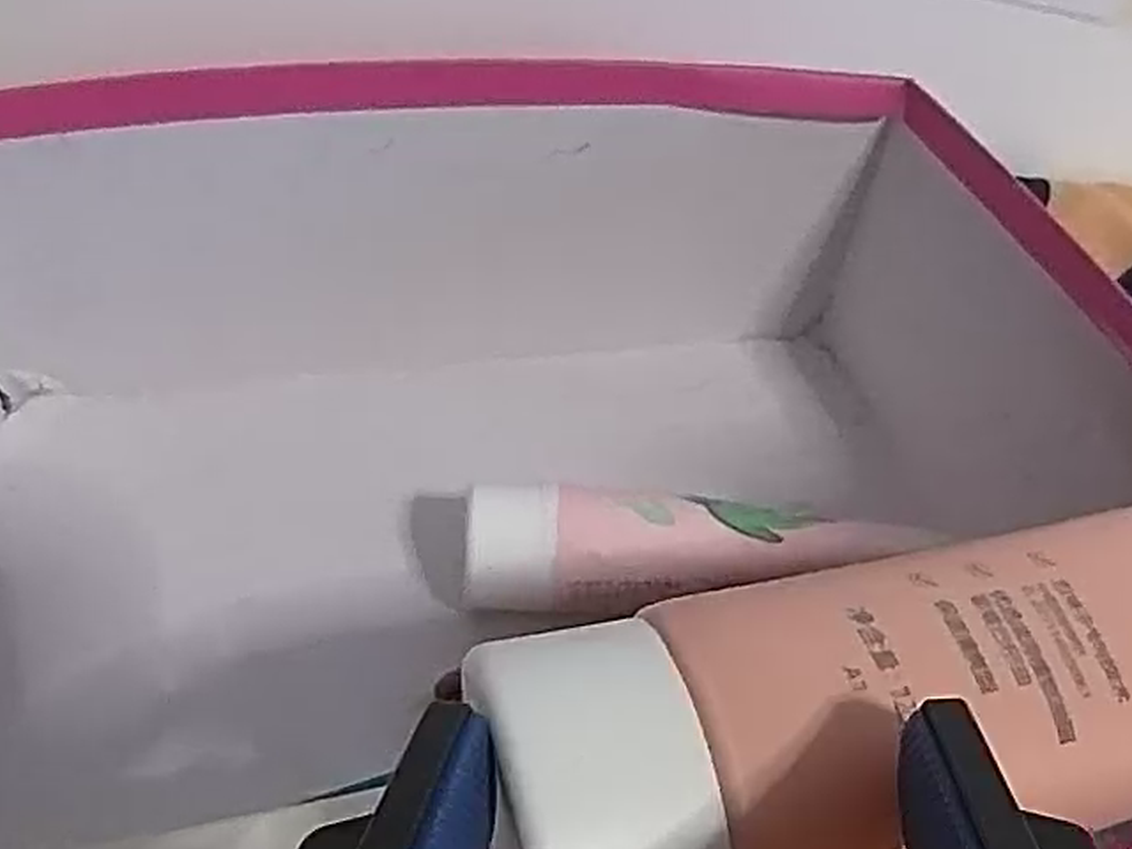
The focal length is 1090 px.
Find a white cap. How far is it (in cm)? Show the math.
Location: (612, 812)
Endpoints: (501, 808), (713, 766)
Span in the image = √((713 - 501)² + (808 - 766)²) = 216 px
True span ≈ 2.4 cm
Distance = focal length × true span / span in the image = 1090 × 2.4 / 216 = 12.1 cm
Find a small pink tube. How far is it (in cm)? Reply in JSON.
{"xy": [543, 549], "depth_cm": 25.7}
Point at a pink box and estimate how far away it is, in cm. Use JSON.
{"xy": [151, 365], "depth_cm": 29.6}
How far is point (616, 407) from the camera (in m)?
0.344
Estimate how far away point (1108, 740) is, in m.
0.138
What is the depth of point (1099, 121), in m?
0.425
